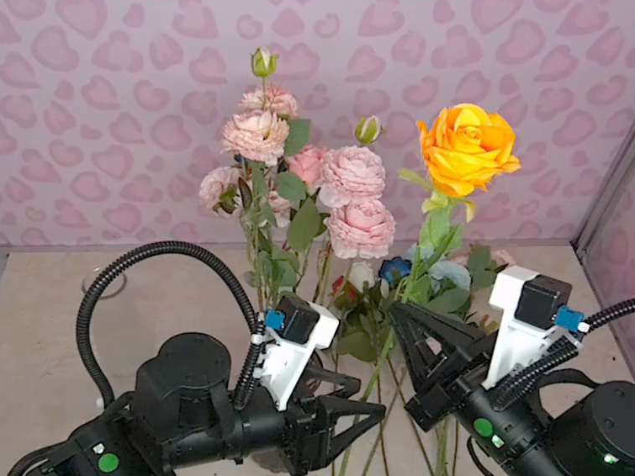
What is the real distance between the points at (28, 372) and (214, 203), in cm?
47.0
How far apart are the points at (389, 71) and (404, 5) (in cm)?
10.2
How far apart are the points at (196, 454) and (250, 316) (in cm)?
12.4
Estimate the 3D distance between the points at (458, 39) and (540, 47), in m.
0.128
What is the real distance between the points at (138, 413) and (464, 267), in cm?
78.6
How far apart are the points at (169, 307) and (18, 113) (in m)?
0.414
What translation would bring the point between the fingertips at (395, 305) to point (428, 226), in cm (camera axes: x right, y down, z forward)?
1.3, -6.4, -5.7
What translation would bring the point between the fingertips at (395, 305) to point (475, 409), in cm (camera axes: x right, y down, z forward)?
4.9, 8.2, -6.2
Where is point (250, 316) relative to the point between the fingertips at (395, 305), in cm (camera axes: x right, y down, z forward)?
-12.9, 0.9, -3.7
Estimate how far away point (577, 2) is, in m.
0.918
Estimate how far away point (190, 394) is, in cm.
46.5
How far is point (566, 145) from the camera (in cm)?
109.8
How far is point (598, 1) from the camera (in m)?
0.918
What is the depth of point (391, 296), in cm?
110.4
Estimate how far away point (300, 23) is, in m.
0.945
